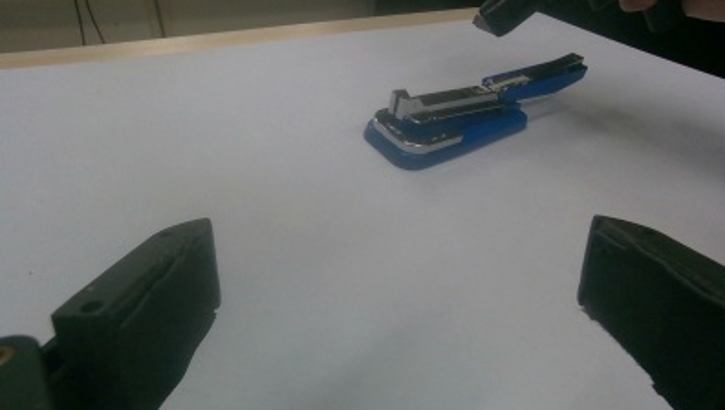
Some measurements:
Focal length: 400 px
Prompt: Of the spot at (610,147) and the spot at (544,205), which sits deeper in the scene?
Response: spot at (610,147)

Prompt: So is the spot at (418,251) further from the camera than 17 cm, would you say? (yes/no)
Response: yes

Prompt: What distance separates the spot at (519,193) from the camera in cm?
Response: 25.9

